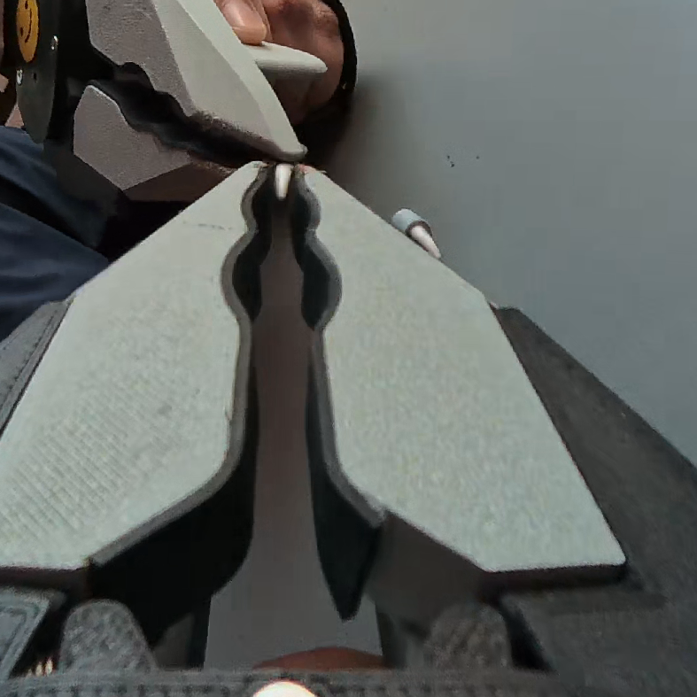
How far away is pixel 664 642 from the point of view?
66mm

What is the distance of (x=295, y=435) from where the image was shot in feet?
0.781

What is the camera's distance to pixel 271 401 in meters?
0.258

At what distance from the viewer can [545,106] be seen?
7.40 inches

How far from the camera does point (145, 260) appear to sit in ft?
0.332

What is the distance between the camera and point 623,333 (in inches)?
5.89

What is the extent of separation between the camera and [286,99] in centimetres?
22.4

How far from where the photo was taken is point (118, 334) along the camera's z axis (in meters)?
0.089

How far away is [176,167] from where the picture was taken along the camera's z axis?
163 millimetres
